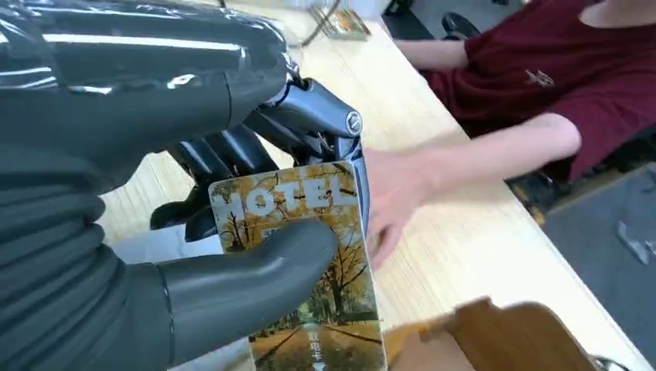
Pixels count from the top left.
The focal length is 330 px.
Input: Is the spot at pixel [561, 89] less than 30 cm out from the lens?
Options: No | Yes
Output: No
